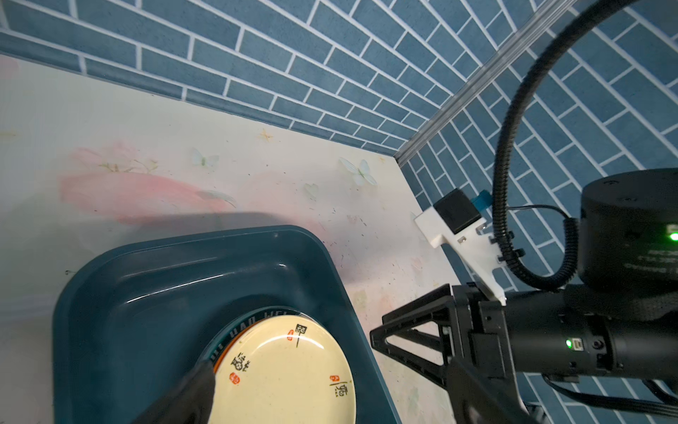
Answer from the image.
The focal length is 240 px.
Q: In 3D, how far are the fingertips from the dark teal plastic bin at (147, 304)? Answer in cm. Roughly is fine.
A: roughly 24 centimeters
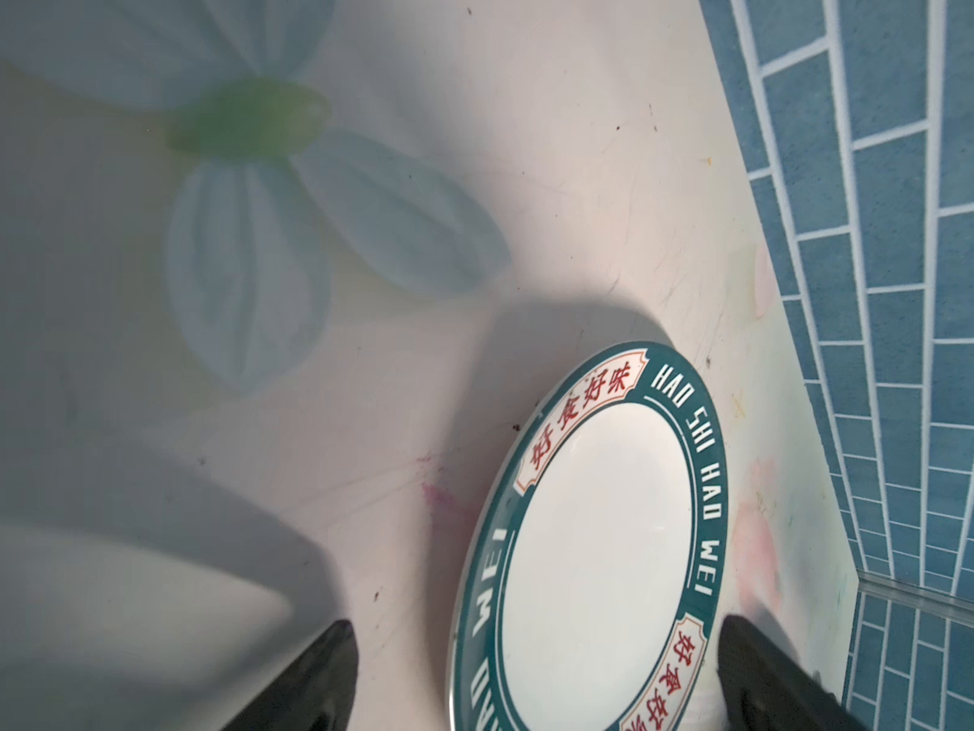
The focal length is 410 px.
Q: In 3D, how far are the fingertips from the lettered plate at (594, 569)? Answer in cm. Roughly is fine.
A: roughly 9 centimeters
